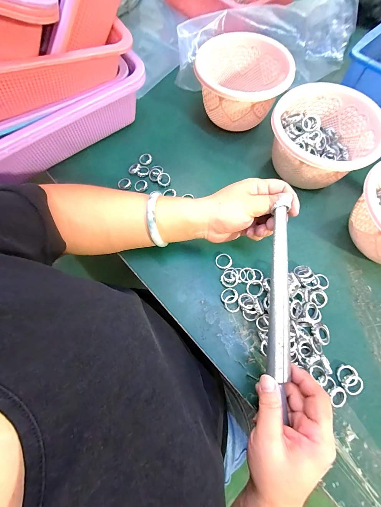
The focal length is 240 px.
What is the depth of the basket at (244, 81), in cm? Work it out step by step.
Endpoints: (194, 71), (295, 71)
Real span ≈ 17.1 cm
Span in pixels = 295 − 194 = 101 px
Distance from the camera = focal length × real span / span in pixels = 240 × 17.1 / 101 = 40.6 cm
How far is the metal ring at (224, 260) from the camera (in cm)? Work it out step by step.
Endpoints: (215, 261), (232, 261)
Real span ≈ 2.5 cm
Span in pixels = 232 − 215 = 17 px
Distance from the camera = focal length × real span / span in pixels = 240 × 2.5 / 17 = 35.3 cm
